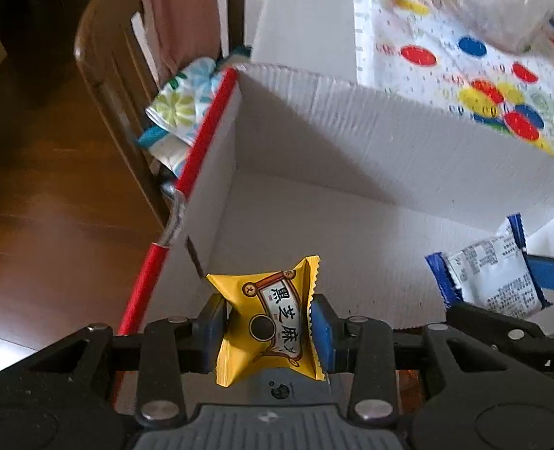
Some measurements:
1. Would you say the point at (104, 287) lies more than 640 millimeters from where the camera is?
yes
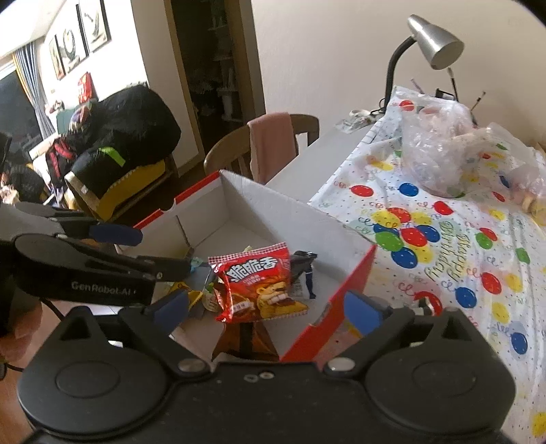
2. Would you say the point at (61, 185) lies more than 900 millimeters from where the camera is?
yes
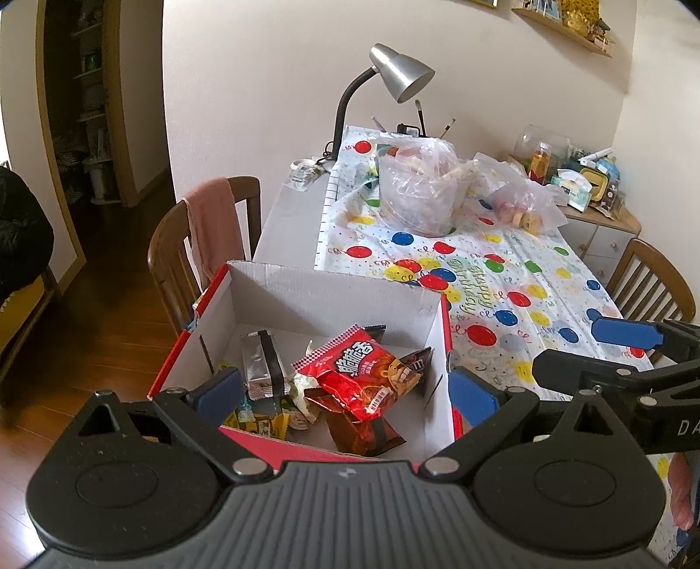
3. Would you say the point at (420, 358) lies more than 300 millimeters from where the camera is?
yes
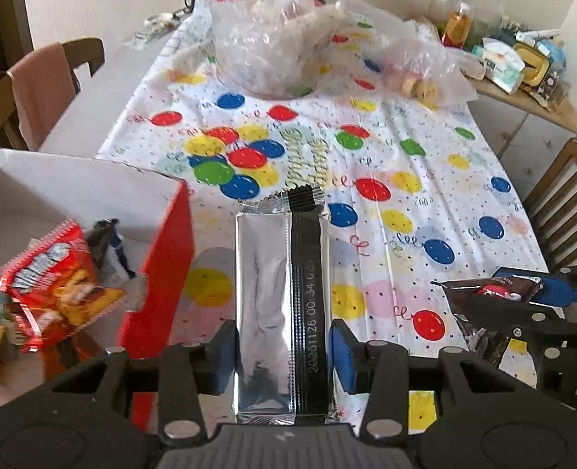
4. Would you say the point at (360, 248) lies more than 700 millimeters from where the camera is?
no
